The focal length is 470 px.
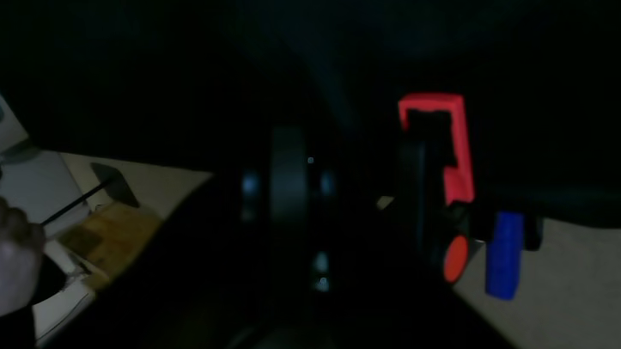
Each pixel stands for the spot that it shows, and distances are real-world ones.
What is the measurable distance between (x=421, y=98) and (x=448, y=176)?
38 millimetres

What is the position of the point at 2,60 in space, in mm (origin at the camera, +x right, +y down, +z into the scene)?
(-414, -153, 601)

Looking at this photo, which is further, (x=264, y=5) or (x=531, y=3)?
(x=264, y=5)

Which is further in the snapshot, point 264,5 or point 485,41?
point 264,5

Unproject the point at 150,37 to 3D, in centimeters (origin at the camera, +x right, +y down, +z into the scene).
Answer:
(-11.6, -9.9, 33.2)

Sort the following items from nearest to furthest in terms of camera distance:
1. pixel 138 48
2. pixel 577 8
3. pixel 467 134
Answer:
pixel 577 8
pixel 467 134
pixel 138 48

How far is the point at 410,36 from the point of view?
0.206 metres

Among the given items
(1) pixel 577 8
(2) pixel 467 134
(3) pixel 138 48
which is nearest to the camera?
(1) pixel 577 8

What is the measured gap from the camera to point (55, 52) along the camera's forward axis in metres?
0.452

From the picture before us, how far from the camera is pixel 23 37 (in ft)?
1.607

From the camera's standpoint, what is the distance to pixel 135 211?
2.230 metres

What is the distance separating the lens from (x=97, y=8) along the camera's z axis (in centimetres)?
35.5

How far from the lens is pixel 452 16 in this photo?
0.619 feet

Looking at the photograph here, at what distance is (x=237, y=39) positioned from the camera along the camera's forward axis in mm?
276

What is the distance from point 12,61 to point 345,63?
0.517 meters

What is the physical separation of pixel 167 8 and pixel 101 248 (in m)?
1.833

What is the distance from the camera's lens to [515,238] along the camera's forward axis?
0.951 feet

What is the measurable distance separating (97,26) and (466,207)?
31.5 centimetres

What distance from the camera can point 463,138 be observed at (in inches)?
8.19

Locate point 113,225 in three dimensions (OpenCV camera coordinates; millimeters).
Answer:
(-903, 234, 2085)

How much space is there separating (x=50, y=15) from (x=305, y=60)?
297mm

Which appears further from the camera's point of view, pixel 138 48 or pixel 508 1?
pixel 138 48

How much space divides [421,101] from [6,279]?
294 millimetres
